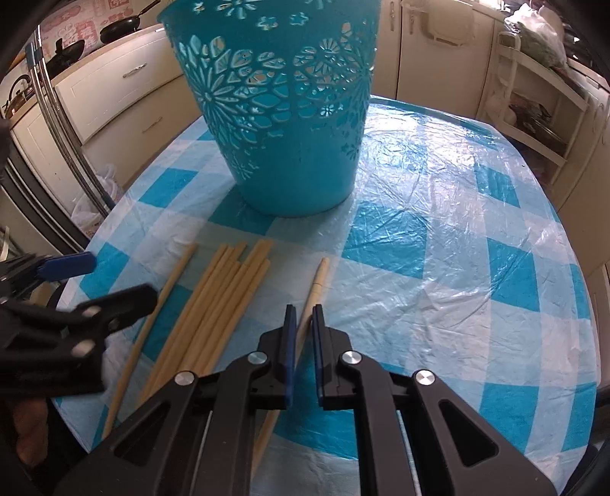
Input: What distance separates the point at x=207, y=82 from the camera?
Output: Measured from the camera, the point at x=207, y=82 is 3.3 inches away.
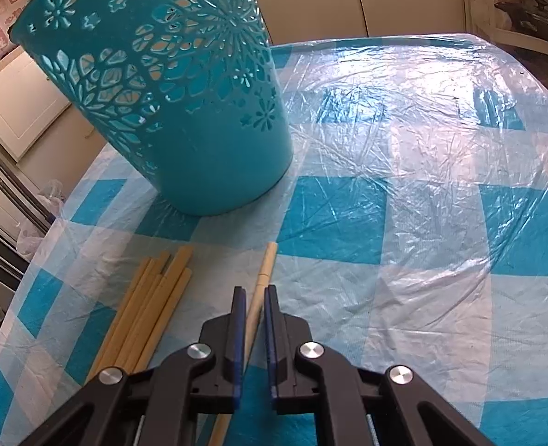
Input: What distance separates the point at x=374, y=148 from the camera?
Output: Measured from the camera, the point at x=374, y=148 is 6.7 inches away.
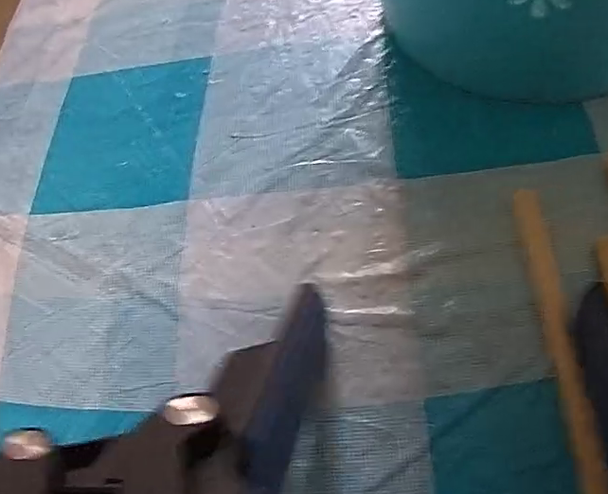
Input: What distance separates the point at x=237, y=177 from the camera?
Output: Measured from the camera, the point at x=237, y=177 is 6.2 inches away.
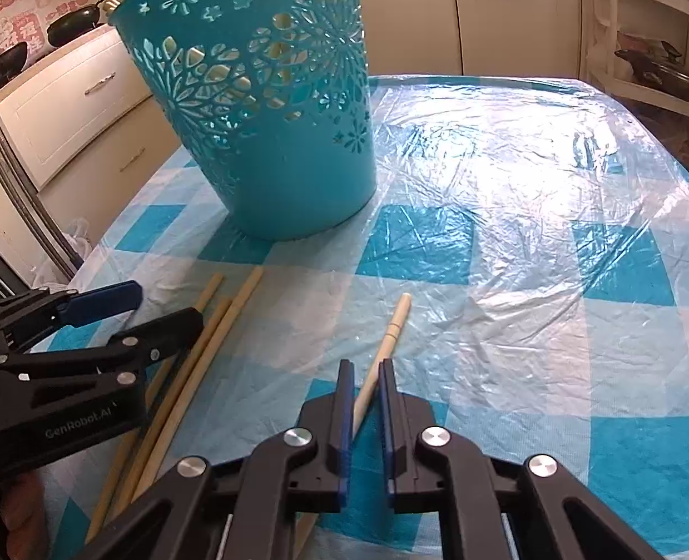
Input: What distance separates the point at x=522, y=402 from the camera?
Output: Measured from the camera, the point at x=522, y=402 is 4.2 inches away.
